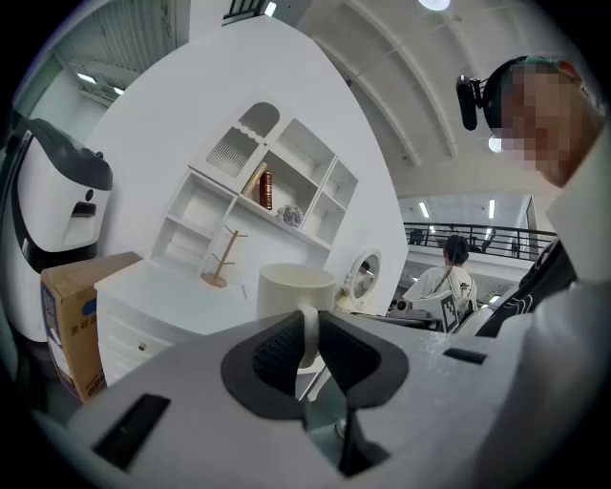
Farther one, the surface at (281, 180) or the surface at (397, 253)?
The surface at (397, 253)
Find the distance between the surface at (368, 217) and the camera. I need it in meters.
1.583 meters
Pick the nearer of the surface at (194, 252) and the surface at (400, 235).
The surface at (194, 252)
